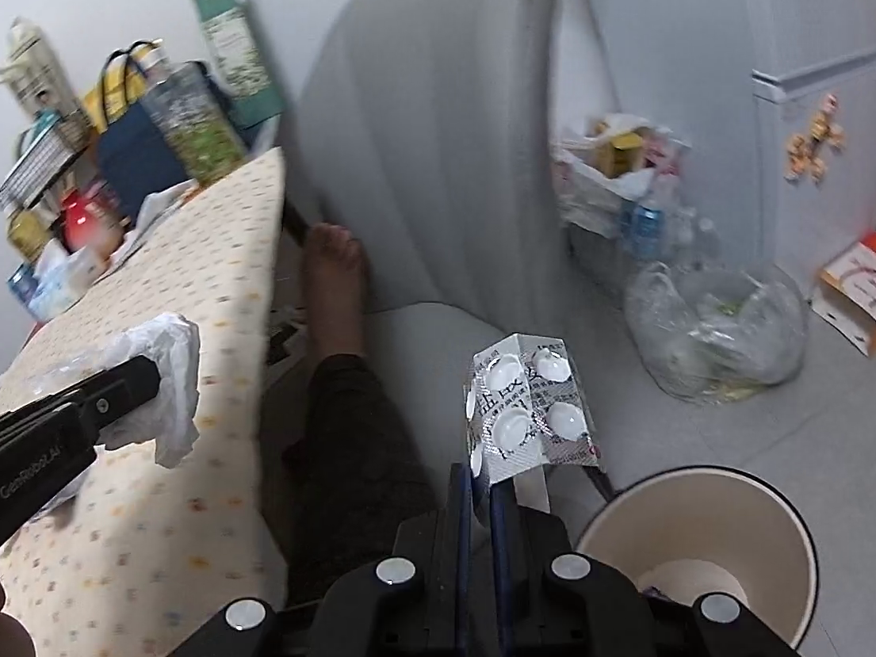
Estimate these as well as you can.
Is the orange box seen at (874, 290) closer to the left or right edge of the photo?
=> right
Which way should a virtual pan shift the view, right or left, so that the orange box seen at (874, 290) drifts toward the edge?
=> left
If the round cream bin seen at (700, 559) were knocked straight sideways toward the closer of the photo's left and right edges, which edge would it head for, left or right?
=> right
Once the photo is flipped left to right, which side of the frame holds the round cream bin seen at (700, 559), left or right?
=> left
